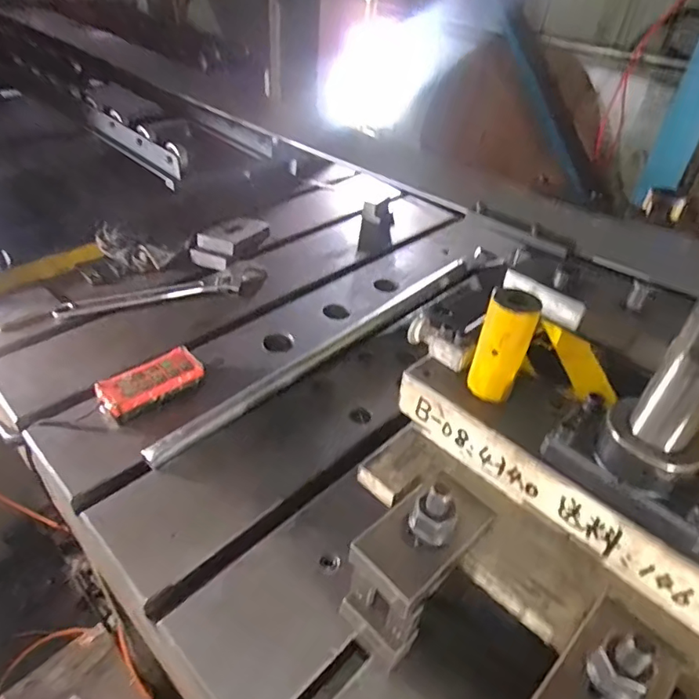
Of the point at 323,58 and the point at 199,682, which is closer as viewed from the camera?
the point at 199,682

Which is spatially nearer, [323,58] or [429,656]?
[429,656]

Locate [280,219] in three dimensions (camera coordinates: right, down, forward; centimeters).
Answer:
(-21.1, -39.9, 162.3)

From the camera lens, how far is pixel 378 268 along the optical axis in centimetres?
131.9

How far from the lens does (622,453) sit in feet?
1.562

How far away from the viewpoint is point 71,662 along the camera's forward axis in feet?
4.242

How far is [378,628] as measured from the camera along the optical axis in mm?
576

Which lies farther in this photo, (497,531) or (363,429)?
(363,429)

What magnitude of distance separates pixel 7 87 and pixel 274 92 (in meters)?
0.793

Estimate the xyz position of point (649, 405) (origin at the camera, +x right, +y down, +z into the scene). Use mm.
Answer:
(260, 49, 458)

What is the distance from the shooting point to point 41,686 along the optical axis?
1.251 meters

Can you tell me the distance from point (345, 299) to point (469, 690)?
791mm

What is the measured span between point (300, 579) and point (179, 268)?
0.843 m

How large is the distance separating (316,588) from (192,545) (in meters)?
0.181

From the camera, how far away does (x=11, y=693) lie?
125.7cm

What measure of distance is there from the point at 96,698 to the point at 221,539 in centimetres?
86.9

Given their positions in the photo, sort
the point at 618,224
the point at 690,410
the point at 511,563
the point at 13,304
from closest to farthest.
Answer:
the point at 690,410 < the point at 511,563 < the point at 13,304 < the point at 618,224

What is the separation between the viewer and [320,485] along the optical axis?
0.797m

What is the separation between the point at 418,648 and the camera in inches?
23.77

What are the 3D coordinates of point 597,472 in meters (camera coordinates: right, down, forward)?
(0.231, 0.114, 0.492)

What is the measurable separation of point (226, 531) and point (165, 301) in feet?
1.849

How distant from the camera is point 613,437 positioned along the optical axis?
479mm

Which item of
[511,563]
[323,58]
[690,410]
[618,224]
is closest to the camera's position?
[690,410]
